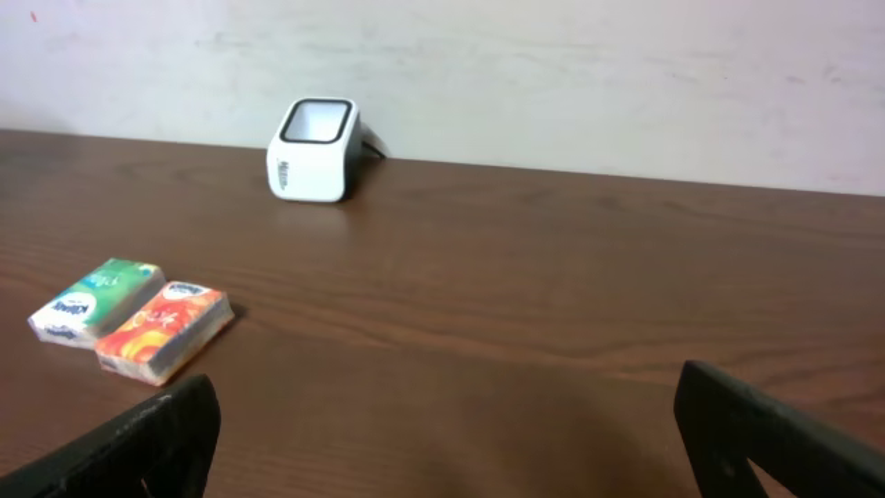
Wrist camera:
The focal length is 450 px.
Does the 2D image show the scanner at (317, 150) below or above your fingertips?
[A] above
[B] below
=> [A]
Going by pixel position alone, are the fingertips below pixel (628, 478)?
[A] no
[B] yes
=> [A]
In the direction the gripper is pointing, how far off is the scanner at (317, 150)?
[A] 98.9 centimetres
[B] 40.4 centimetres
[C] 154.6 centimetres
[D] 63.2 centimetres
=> [B]
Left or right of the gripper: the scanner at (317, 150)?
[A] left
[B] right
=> [A]
